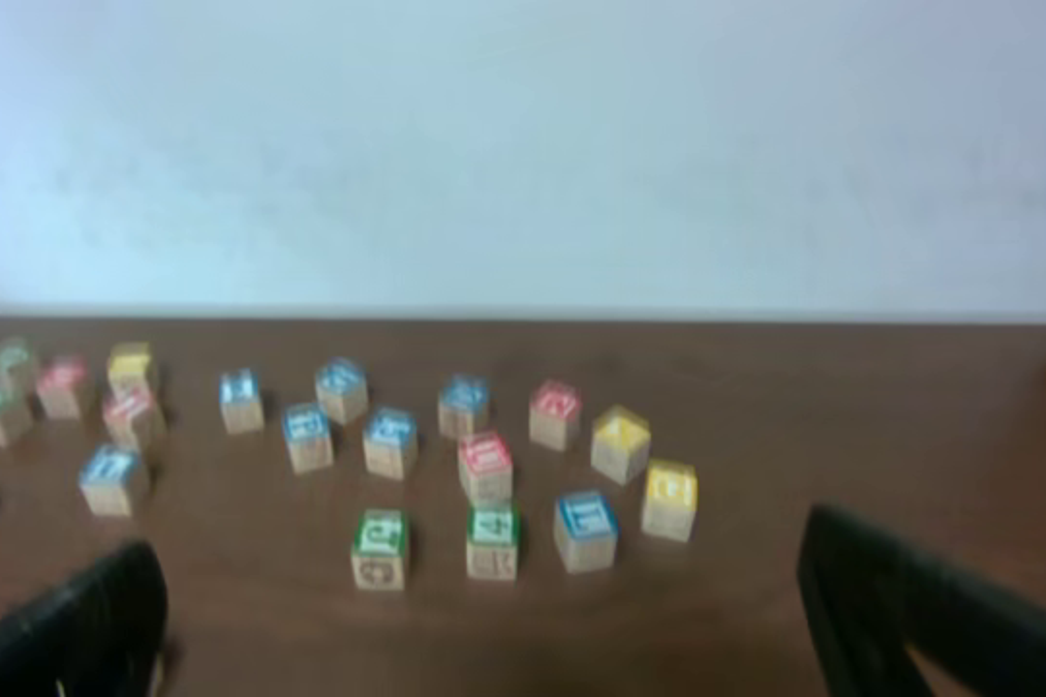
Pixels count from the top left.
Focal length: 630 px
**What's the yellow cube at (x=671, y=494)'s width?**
That'd be about 3.0 cm.

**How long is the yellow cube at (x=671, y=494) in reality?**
Roughly 4.8 cm at its longest.

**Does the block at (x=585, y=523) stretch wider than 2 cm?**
yes

